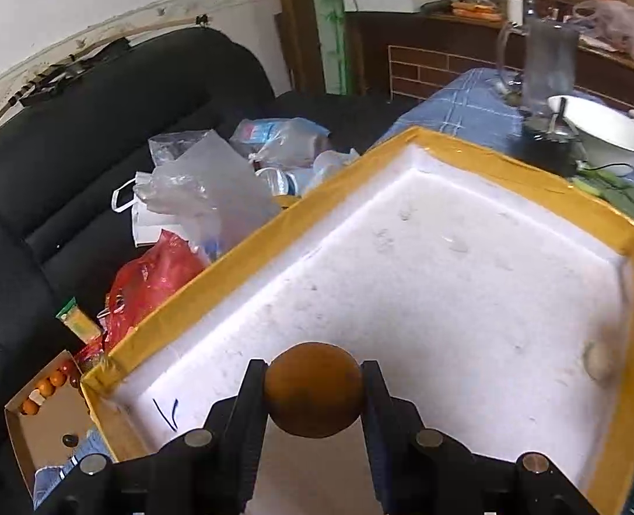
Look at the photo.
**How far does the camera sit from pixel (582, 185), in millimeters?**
About 281 millimeters from the camera.

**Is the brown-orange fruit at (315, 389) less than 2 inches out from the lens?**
No.

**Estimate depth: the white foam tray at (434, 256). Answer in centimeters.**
The white foam tray at (434, 256) sits about 23.8 centimeters away.

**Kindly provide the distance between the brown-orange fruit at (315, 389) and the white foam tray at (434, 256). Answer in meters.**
I'd say 0.168 meters.

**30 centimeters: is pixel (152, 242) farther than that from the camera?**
Yes.

